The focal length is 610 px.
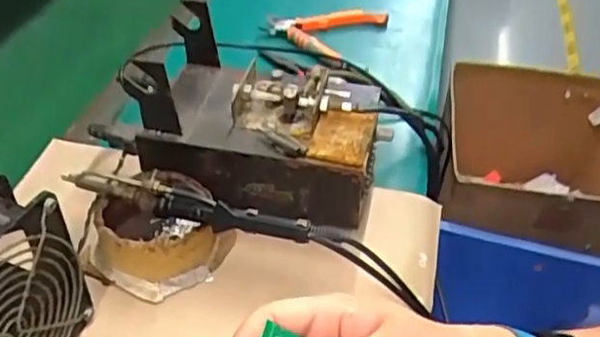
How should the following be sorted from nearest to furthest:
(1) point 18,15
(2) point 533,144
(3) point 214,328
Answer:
(3) point 214,328 → (1) point 18,15 → (2) point 533,144

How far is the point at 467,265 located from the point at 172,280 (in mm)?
751

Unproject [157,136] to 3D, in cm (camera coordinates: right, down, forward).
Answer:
(-10.9, -2.4, 47.7)

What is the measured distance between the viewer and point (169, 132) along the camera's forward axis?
475mm

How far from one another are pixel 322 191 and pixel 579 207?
0.770m

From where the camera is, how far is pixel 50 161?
0.576 metres

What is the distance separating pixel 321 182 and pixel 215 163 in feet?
0.274

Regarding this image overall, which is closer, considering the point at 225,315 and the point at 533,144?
the point at 225,315

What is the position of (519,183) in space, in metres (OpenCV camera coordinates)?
(0.535, 0.036, 1.461)

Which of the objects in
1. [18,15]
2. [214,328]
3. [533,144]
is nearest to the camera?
[214,328]

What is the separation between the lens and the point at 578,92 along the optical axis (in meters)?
1.291

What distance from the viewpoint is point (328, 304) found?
34.2 centimetres

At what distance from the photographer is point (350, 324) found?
334 millimetres

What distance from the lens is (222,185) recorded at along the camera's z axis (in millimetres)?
487

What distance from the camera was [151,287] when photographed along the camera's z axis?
17.48 inches

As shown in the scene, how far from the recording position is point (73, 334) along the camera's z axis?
1.390ft

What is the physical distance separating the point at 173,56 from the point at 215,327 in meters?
0.271

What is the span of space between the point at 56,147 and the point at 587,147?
120.6 cm

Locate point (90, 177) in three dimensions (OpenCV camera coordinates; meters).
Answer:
(-0.156, 0.007, 0.466)

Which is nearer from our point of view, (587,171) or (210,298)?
(210,298)

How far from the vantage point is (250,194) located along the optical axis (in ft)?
1.596

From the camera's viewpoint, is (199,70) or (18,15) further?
(18,15)

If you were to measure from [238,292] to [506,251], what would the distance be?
0.755 metres
